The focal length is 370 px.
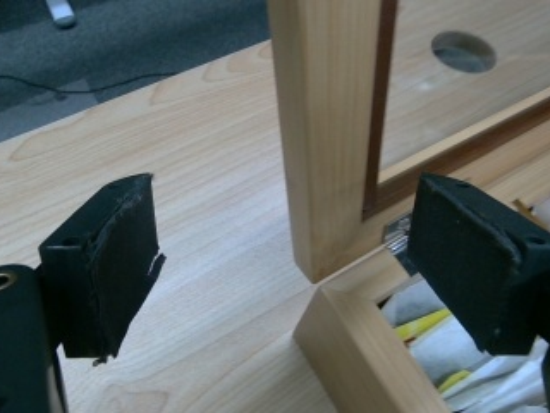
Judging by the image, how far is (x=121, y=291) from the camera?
0.075 m

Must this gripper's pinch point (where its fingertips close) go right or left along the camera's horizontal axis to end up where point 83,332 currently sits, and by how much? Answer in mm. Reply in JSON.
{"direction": "left", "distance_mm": 40}

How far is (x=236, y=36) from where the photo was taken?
1.302 m

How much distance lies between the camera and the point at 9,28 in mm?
1245

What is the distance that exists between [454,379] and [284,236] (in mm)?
102

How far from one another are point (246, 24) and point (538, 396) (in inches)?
55.80

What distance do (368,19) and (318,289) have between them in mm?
76

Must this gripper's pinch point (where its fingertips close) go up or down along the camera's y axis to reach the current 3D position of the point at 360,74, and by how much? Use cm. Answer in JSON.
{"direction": "up", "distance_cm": 3.1}

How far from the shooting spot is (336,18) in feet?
0.241

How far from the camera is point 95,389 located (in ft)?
0.529

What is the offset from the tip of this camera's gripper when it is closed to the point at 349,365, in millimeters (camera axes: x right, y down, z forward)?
(20, 50, 10)

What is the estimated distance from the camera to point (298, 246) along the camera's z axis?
0.118m

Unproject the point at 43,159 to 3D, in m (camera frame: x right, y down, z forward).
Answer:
(-0.141, -0.029, 0.220)

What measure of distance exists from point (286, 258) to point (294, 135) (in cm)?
11.7

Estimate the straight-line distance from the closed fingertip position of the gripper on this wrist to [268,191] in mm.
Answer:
109

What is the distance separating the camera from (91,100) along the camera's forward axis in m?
1.112

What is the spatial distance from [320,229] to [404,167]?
0.115 feet

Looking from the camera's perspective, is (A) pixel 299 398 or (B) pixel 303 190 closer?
(B) pixel 303 190

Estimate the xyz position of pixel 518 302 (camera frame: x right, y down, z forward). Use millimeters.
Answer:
(38, 15, 60)

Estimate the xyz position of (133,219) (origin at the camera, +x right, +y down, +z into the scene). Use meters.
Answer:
(-0.031, 0.003, 0.079)

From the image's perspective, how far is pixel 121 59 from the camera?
1.210m

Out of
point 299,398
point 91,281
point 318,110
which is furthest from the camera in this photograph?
point 299,398

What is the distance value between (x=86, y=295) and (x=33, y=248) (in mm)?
159

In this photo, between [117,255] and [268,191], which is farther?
[268,191]

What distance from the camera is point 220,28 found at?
1318 millimetres

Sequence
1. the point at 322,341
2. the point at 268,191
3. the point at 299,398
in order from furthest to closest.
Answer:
the point at 268,191 → the point at 299,398 → the point at 322,341

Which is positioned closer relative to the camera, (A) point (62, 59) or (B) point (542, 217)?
(B) point (542, 217)
